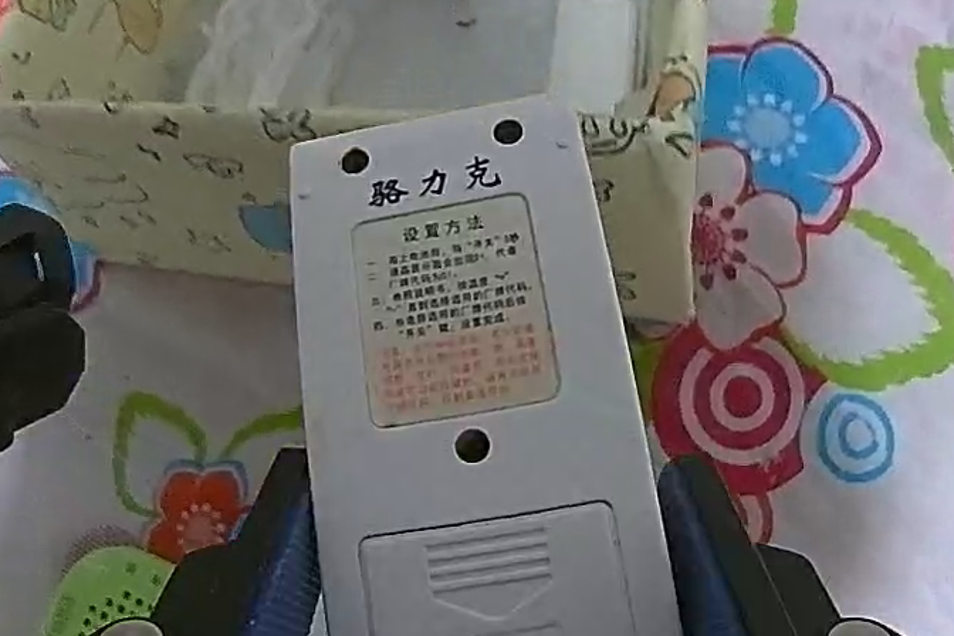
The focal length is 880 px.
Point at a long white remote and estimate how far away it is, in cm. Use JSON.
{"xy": [504, 631], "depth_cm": 9.7}
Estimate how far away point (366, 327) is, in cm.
11.5
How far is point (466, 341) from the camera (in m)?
0.11
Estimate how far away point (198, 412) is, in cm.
26.5
